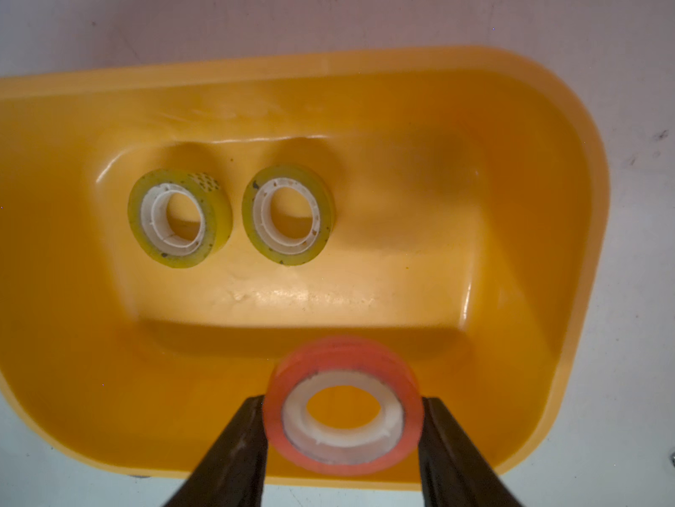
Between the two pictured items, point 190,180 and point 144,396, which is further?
point 144,396

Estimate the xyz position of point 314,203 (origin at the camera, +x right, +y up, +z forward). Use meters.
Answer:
(-0.011, 0.024, 0.143)

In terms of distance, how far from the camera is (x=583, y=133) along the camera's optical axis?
78mm

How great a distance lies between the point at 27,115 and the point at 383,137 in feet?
0.47

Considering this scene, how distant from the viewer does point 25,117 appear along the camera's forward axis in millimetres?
113

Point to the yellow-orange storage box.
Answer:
(263,66)

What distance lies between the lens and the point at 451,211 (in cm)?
15.2

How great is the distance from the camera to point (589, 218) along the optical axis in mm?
84

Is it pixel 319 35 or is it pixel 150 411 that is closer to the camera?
pixel 319 35

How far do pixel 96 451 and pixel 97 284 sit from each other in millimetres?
84

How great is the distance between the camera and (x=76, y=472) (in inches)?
10.22

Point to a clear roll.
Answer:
[181, 216]

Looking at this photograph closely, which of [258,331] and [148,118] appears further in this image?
[258,331]

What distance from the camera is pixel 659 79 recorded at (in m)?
0.12

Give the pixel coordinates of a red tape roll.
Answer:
(341,421)

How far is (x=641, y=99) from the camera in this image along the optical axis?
5.01 inches

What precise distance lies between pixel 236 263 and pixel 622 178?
216mm

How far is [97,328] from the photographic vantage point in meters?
0.18

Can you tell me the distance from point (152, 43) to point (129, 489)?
1.070ft

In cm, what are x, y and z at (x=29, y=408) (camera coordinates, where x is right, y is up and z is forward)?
(-15.0, -7.0, 14.6)
